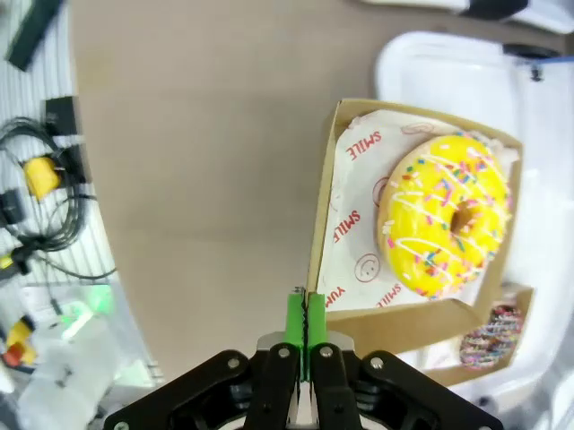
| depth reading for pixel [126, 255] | 306 mm |
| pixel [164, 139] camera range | 271 mm |
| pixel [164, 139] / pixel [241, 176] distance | 79 mm |
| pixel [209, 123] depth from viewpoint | 268 mm |
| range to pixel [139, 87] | 253 mm |
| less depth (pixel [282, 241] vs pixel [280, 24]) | pixel [280, 24] |
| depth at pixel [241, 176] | 285 mm |
